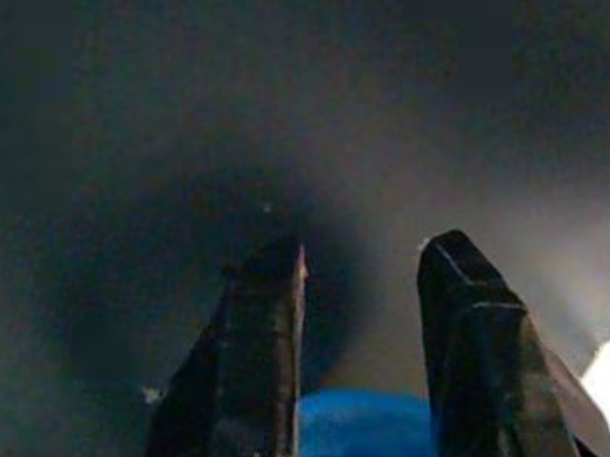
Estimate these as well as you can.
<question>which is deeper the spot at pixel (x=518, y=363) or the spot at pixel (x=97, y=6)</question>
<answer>The spot at pixel (x=97, y=6)</answer>
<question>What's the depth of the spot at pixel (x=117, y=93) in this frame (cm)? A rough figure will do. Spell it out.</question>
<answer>Twenty-seven centimetres</answer>
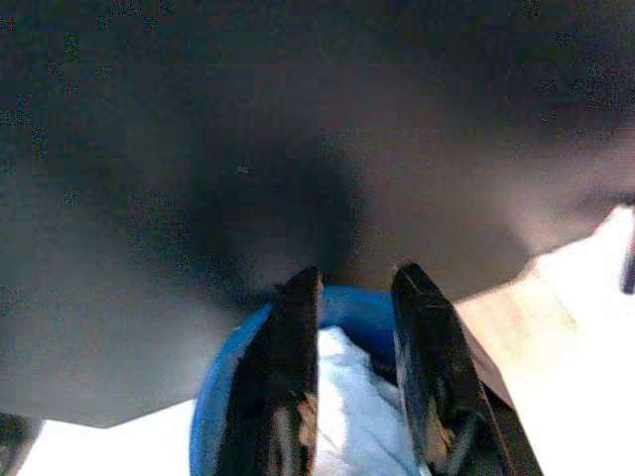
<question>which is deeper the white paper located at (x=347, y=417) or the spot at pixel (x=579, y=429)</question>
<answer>The spot at pixel (x=579, y=429)</answer>
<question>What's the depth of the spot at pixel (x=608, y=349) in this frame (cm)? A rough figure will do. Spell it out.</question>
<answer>Sixty-three centimetres</answer>
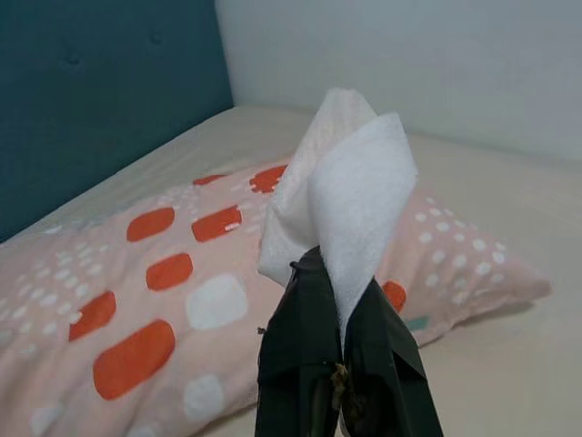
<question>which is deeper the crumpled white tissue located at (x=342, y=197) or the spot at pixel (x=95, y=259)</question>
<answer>The spot at pixel (x=95, y=259)</answer>
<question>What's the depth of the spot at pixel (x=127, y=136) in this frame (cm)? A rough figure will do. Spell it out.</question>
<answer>Eighty-nine centimetres</answer>
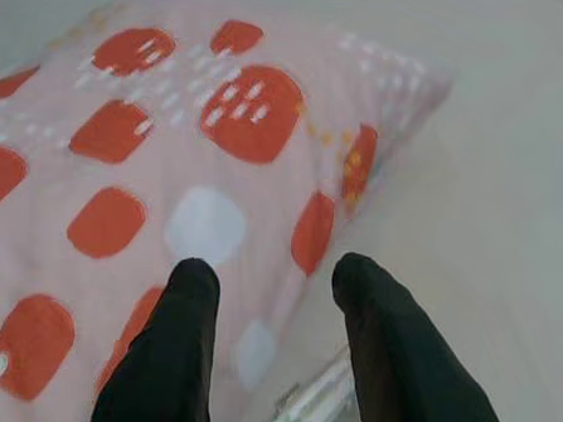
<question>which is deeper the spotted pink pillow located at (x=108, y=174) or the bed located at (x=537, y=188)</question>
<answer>The bed</answer>
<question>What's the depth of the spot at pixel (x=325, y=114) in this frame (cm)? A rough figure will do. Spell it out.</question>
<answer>Thirty-eight centimetres</answer>
